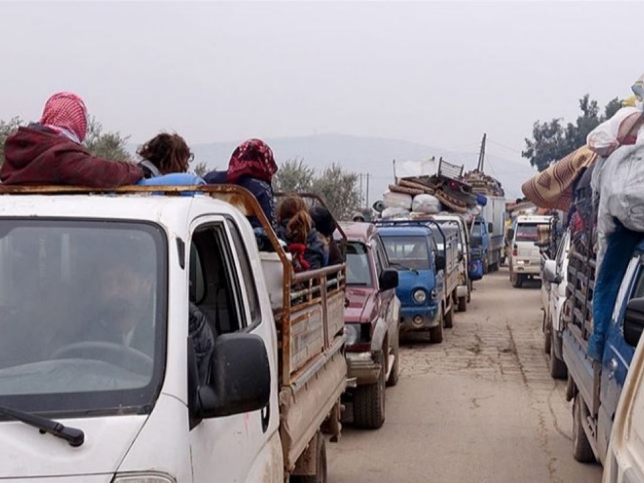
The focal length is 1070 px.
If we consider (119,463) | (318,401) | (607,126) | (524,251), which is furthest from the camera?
(524,251)

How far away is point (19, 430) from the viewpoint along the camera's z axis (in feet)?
10.0

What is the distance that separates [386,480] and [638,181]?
3249 millimetres

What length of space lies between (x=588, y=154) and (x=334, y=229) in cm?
249

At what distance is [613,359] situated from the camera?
20.2ft

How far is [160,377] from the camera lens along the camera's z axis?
338cm

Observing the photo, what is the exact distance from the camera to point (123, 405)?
3.25 meters

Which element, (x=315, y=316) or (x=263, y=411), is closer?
(x=263, y=411)

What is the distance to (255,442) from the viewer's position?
4.34 meters

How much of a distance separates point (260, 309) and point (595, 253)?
3.69m

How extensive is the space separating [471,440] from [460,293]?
12201mm

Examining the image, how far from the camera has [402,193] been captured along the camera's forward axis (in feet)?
104

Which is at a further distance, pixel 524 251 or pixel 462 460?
pixel 524 251

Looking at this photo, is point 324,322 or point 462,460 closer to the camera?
point 324,322

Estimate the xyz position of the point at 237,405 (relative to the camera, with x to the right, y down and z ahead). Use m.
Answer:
(-0.28, 0.54, 3.52)

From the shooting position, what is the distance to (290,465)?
5127mm

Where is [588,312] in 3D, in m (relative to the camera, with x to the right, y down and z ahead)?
(1.92, 0.51, 7.71)

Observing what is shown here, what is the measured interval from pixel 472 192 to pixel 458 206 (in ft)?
9.73

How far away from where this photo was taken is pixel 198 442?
352 centimetres

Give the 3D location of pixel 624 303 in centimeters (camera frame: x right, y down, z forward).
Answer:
(178, 36, 630)

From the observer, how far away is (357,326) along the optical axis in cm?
1008

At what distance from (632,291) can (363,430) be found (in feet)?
15.0

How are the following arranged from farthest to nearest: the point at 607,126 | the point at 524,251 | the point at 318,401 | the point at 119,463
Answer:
the point at 524,251 → the point at 607,126 → the point at 318,401 → the point at 119,463
